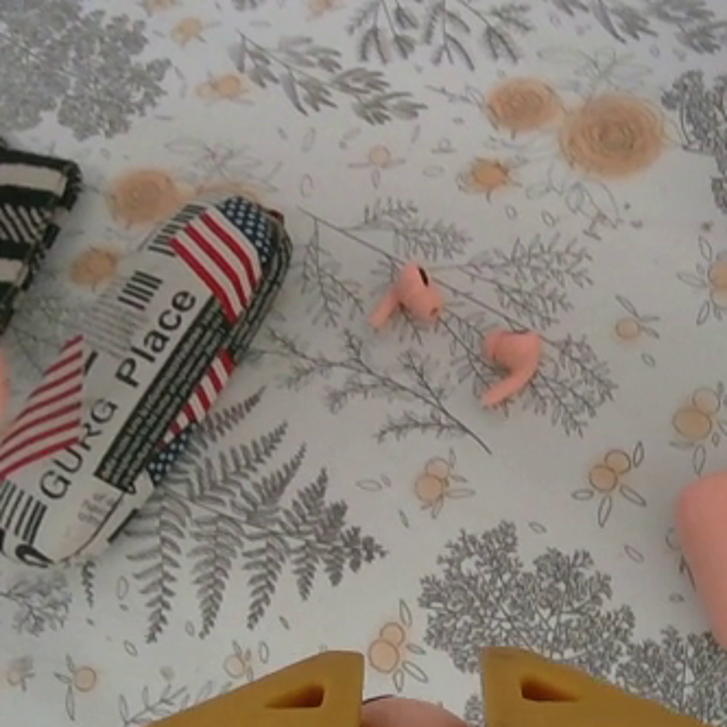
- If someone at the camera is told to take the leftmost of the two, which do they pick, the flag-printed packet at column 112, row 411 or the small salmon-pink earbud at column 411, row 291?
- The flag-printed packet
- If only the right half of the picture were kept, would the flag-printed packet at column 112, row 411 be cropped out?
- Yes
